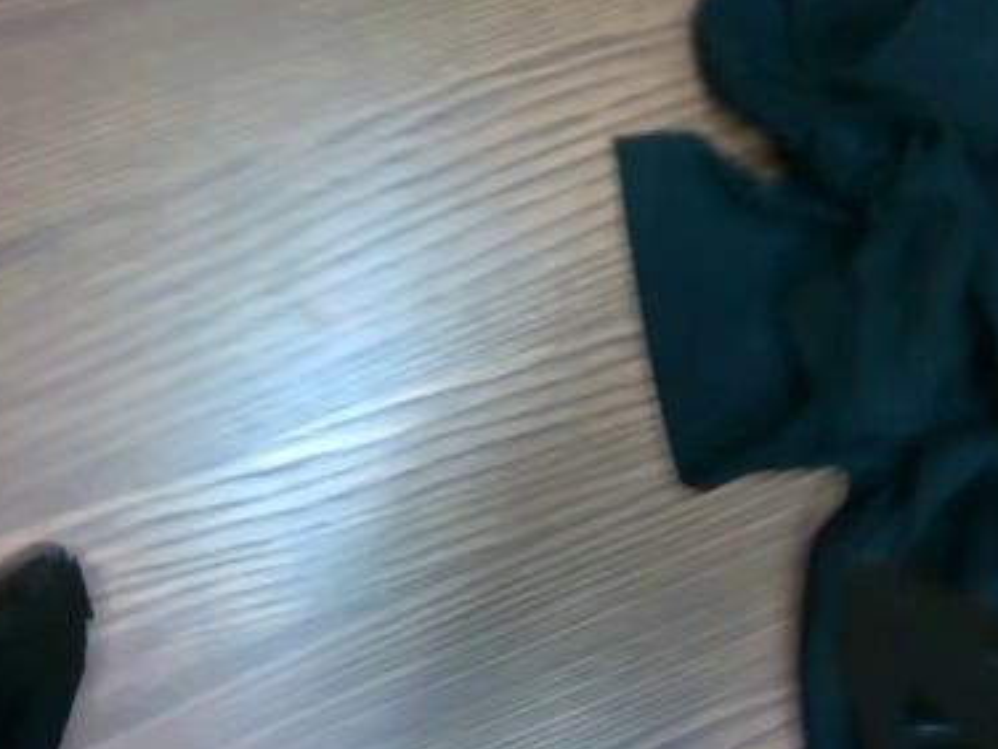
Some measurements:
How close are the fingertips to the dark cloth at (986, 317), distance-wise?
13.0 in

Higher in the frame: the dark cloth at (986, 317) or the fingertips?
the dark cloth at (986, 317)

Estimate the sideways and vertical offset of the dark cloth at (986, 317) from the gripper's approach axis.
right 8.3 in, then down 3.4 in

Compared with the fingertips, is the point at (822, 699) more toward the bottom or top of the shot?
bottom

